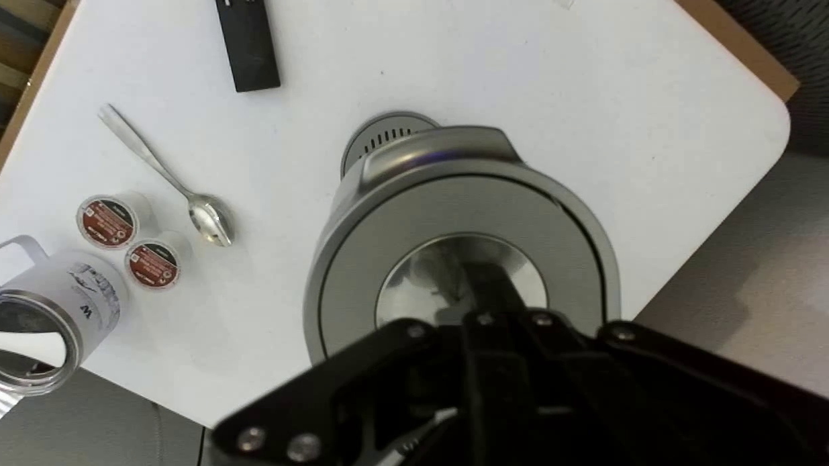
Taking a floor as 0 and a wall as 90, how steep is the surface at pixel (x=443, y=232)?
1°.
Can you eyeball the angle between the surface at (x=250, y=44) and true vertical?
88°.
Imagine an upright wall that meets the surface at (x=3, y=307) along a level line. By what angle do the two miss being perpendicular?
6°.
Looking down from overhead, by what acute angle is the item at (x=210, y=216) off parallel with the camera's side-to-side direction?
54°.
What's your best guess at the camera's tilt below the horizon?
71°.
